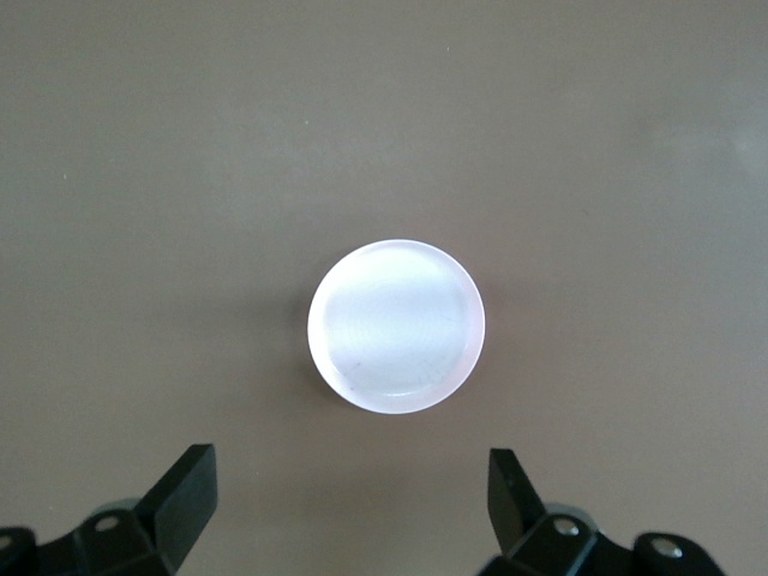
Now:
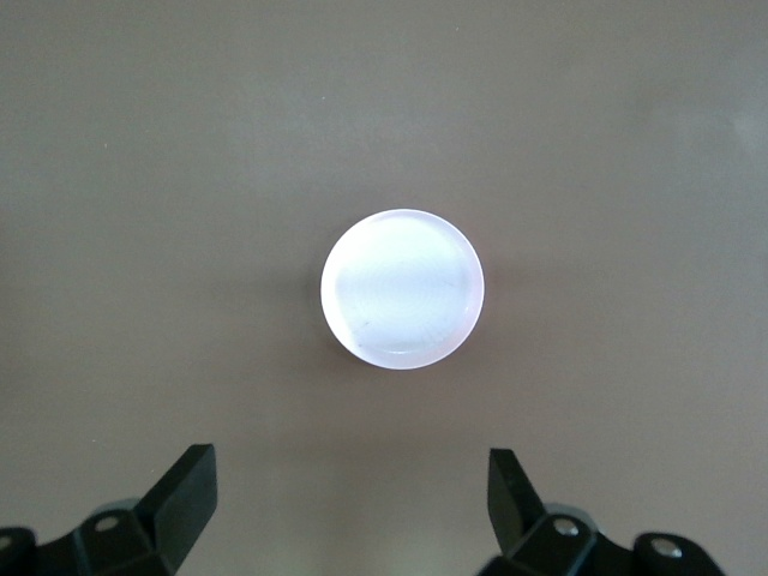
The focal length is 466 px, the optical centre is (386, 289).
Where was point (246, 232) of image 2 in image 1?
[224, 268]
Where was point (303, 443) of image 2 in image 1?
[290, 498]
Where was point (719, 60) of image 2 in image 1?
[717, 80]
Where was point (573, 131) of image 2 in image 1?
[572, 153]
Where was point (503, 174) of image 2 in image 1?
[501, 200]
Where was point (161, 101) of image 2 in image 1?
[127, 127]
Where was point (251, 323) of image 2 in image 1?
[231, 368]
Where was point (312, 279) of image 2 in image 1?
[298, 317]
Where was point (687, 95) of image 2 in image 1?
[686, 115]
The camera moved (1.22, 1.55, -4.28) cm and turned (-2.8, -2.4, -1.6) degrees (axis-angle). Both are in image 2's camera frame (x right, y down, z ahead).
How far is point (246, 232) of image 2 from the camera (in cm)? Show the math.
Same point in image 1: (224, 268)
Lens distortion: small
Without the rotation = (224, 268) rotated by (2.8, 2.4, 1.6) degrees = (246, 241)
Disparity in y = 241 - 232 = 9 px, too small to triangulate
Depth by eye ~ 52.3 cm
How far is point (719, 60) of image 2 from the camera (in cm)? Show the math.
Same point in image 1: (717, 80)
Lens distortion: small
Without the rotation = (717, 80) rotated by (2.8, 2.4, 1.6) degrees = (762, 55)
Disparity in x = 762 - 719 = 43 px
Pixels from centre = 762 - 386 = 376 px
Depth = (focal length * move right - pixels from centre * move ahead) / disparity = (466 * 1.22 - 376 * (-4.28)) / 43 = (568.52 - (-1609.28)) / 43 = 2177.8 / 43 = 50.6 cm
